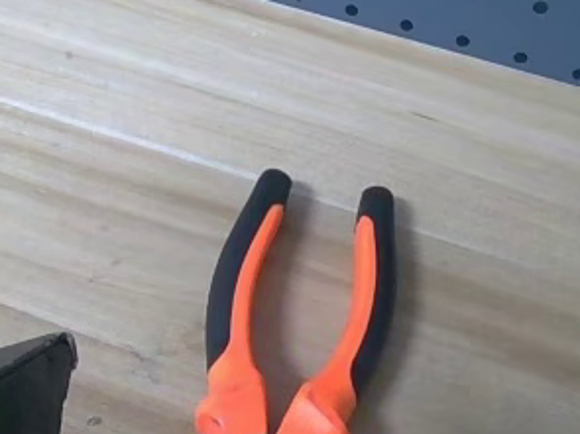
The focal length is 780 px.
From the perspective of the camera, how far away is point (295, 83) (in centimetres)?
31.2

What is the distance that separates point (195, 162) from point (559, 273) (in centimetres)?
13.2

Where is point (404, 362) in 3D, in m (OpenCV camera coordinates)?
(0.035, 0.044, 0.233)

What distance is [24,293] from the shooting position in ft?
0.78

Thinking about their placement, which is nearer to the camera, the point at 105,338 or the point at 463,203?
the point at 105,338

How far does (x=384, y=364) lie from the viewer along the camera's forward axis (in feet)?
0.76

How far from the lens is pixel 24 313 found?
0.770ft

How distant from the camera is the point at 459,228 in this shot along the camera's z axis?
27.1cm

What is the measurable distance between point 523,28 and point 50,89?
185 millimetres

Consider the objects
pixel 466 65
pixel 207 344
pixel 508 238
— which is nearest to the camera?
pixel 207 344

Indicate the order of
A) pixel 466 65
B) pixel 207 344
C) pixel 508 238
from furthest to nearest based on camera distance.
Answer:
pixel 466 65
pixel 508 238
pixel 207 344

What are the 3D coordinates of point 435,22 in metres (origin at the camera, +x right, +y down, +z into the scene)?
(0.059, -0.078, 0.323)

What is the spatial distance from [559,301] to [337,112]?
0.11 meters

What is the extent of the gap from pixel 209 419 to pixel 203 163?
108mm

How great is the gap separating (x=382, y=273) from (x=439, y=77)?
0.11 meters

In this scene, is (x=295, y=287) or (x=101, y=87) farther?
(x=101, y=87)

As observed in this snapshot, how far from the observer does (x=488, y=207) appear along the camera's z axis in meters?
0.28

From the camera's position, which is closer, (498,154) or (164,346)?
(164,346)

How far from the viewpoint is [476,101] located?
314 mm

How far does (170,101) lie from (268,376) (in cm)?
12.5

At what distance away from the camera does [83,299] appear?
0.787ft

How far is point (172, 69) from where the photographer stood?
311mm

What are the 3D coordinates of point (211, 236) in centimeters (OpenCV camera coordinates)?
(-2.6, 0.7, 26.0)
